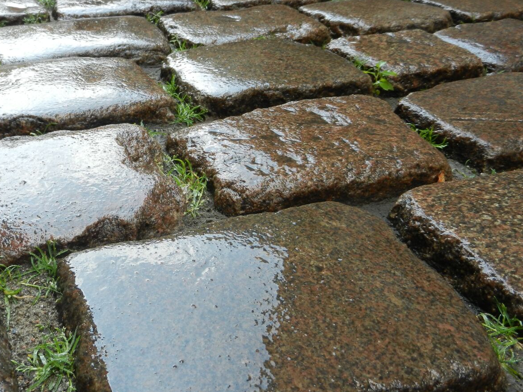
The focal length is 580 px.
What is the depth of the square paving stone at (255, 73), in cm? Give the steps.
Opposite edges: (163, 67), (372, 91)
True size ≈ 22.4 cm
Size in the image = sqrt((372 - 163)^2 + (91 - 67)^2) = 210 px
Depth = focal length * true size / size in the image = 580 * 22.4 / 210 = 61.9 cm
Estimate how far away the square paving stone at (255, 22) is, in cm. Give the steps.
Opposite edges: (158, 27), (325, 25)
True size ≈ 20.9 cm
Size in the image = sqrt((325 - 158)^2 + (27 - 25)^2) = 167 px
Depth = focal length * true size / size in the image = 580 * 20.9 / 167 = 72.6 cm
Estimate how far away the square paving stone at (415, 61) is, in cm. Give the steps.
Opposite edges: (326, 46), (483, 69)
True size ≈ 18.1 cm
Size in the image = sqrt((483 - 326)^2 + (69 - 46)^2) = 159 px
Depth = focal length * true size / size in the image = 580 * 18.1 / 159 = 66.0 cm
